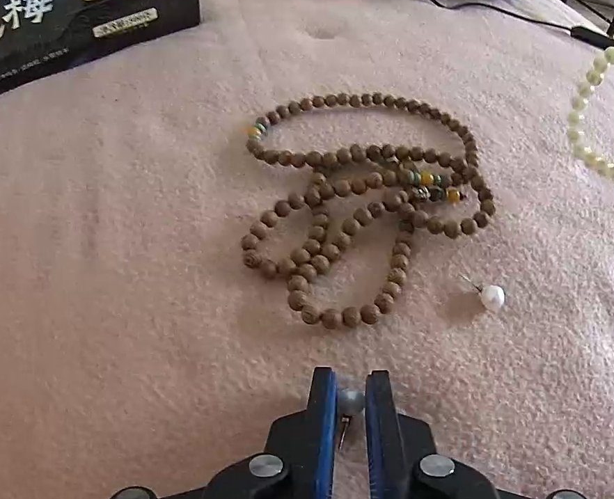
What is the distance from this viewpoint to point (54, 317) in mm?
139

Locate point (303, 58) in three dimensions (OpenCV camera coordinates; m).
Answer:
(-0.004, -0.119, 0.250)

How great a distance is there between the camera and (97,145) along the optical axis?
19.7 cm

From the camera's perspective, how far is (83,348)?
0.434ft

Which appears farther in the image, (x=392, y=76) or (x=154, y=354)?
(x=392, y=76)

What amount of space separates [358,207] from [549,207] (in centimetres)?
9.3

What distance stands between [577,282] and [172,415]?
16.2 cm

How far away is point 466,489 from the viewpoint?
0.215 ft

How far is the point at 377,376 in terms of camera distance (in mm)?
113

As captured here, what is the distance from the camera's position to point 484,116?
21.8 centimetres

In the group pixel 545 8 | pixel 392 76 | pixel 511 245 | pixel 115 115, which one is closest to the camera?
pixel 511 245

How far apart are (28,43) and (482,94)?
12.18 inches

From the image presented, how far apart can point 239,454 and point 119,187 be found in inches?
4.96

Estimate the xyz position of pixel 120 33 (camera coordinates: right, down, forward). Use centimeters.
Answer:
(-13.7, -15.5, 25.9)

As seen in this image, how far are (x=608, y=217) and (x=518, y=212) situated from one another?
56 mm

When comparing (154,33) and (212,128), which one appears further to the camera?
(154,33)

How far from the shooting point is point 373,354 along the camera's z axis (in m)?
0.134

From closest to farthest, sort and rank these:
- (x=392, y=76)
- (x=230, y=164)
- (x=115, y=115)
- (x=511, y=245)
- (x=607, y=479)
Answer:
(x=607, y=479), (x=511, y=245), (x=230, y=164), (x=115, y=115), (x=392, y=76)

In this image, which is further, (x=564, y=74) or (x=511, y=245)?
(x=564, y=74)

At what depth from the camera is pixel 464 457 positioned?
113 mm

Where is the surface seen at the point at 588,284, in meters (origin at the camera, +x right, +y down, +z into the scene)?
(0.118, 0.013, 0.152)

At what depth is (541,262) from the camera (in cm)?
15.8

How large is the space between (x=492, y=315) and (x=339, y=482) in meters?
0.080
